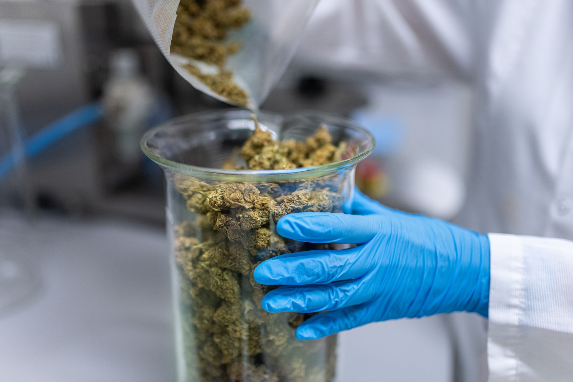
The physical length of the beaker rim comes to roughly 16 cm.
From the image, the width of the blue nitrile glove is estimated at 10 cm.
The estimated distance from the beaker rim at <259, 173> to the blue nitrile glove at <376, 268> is 15 cm.
